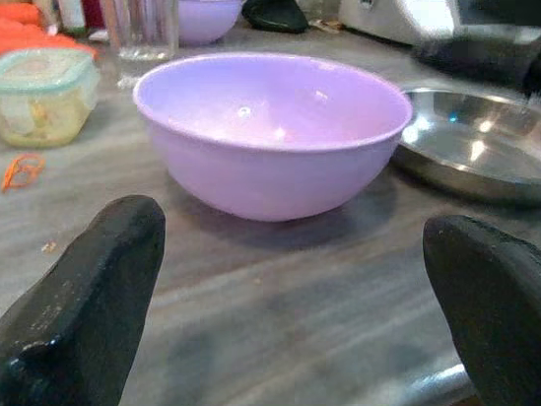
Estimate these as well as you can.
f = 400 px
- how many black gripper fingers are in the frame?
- There are two black gripper fingers.
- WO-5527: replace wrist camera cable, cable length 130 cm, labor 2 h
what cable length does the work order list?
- The work order lists a cable length of 130 cm.
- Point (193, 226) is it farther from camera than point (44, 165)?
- no
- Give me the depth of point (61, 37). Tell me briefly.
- It's 42.3 cm away.
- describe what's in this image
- A gripper's view of a cluttered gray countertop with a light purple bowl in the middle, a shiny metal pan to the right, and a lidded food container and a clear glass to the left.
